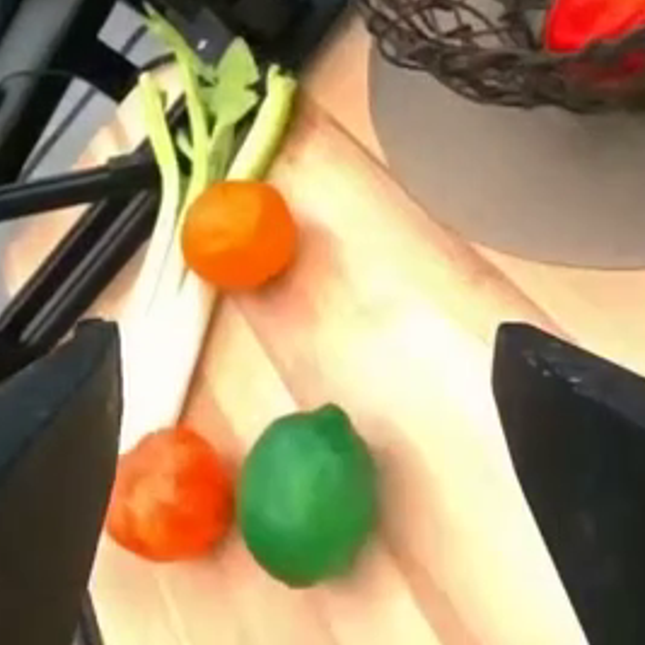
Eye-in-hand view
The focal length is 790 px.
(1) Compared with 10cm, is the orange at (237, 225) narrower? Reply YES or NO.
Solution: YES
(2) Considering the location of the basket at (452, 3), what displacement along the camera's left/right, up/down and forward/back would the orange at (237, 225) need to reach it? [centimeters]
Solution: 13.7cm to the right / 14.1cm up / 0.7cm forward
